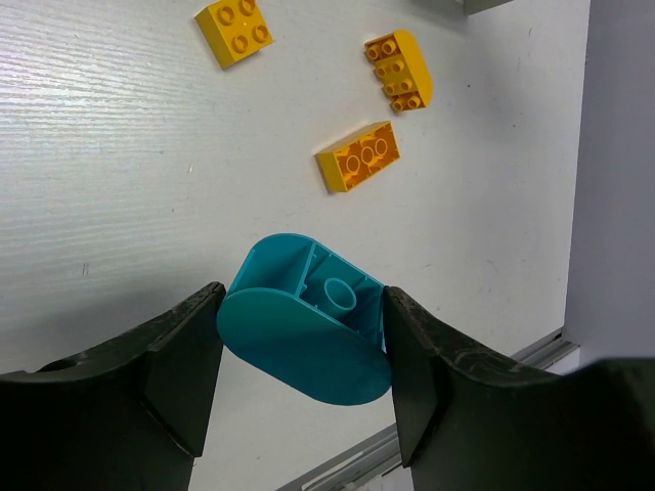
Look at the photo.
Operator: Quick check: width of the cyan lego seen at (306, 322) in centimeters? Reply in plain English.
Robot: 5.7 cm or so.
